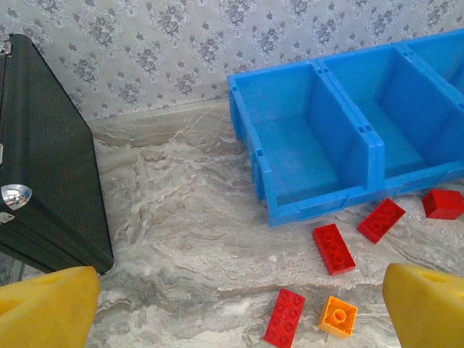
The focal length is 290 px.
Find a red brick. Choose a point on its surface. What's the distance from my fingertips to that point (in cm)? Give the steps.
Where the fingertips would meet: at (239, 281), depth ≈ 9.3 cm
Red brick: at (284, 318), depth ≈ 33.8 cm
Forward = object depth - fingertip depth = 33.8 - 9.3 = 24.5 cm
Right of the fingertips ≈ 5.7 cm
Down from the fingertips ≈ 13.7 cm
Straight-line distance = sqrt(forward^2 + right^2 + down^2) = sqrt(24.5^2 + 5.7^2 + 13.7^2) = 28.6 cm
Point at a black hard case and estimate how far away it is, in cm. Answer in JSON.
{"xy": [44, 160], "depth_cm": 29.4}
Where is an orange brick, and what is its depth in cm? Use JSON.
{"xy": [339, 317], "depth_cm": 32.4}
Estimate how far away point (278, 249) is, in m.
0.408
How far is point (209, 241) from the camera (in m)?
0.420
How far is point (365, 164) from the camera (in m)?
0.379
